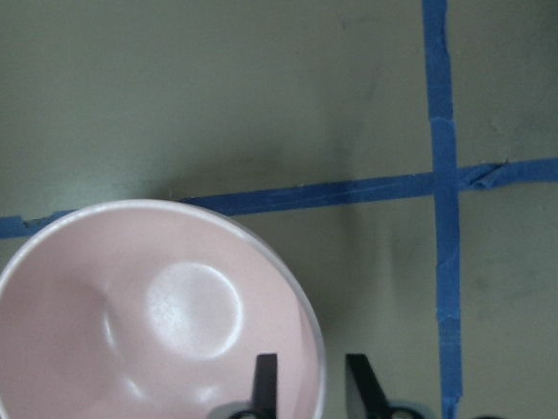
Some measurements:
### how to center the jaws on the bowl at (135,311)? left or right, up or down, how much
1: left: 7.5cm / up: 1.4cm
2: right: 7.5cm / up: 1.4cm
1

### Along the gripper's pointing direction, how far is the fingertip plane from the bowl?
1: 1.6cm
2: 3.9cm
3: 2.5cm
2

